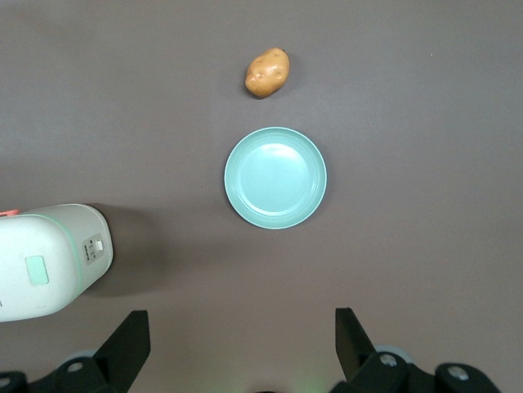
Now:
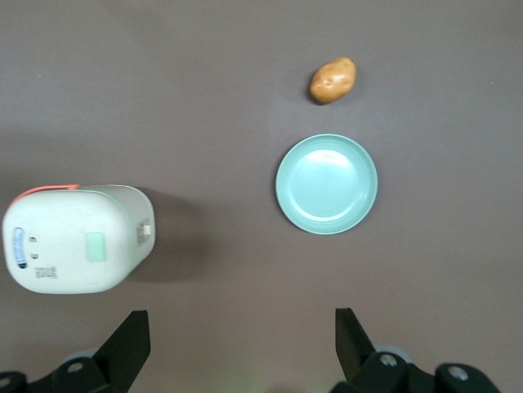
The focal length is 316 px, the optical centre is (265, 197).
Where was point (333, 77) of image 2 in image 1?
[265, 69]
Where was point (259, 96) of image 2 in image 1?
[197, 97]
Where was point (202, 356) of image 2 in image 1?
[177, 363]
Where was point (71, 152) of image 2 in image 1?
[17, 177]
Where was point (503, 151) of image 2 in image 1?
[452, 123]
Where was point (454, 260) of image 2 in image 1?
[417, 239]
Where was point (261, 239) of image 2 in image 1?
[220, 240]
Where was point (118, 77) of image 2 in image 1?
[53, 95]
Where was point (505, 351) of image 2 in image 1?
[479, 323]
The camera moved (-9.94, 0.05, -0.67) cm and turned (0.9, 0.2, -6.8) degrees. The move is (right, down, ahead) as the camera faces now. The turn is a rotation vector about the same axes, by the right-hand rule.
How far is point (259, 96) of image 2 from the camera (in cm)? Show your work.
Same point in image 1: (197, 97)
Lens distortion: small
Without the rotation = (197, 97) rotated by (-0.9, -0.2, 6.8) degrees = (208, 95)
Shift in x = 208 - 259 = -51 px
Pixels from centre = 208 - 265 = -57 px
Depth = (focal length * move right - pixels from centre * move ahead) / shift = (316 * (-9.94) - (-57) * (-0.67)) / (-51) = (-3141.04 - 38.19) / (-51) = -3179.23 / (-51) = 62.3 cm
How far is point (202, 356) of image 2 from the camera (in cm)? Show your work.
Same point in image 1: (177, 363)
Lens distortion: small
Without the rotation = (177, 363) rotated by (-0.9, -0.2, 6.8) degrees = (156, 358)
Shift in x = 156 - 202 = -46 px
Pixels from centre = 156 - 265 = -109 px
Depth = (focal length * move right - pixels from centre * move ahead) / shift = (316 * (-9.94) - (-109) * (-0.67)) / (-46) = (-3141.04 - 73.03) / (-46) = -3214.07 / (-46) = 69.9 cm
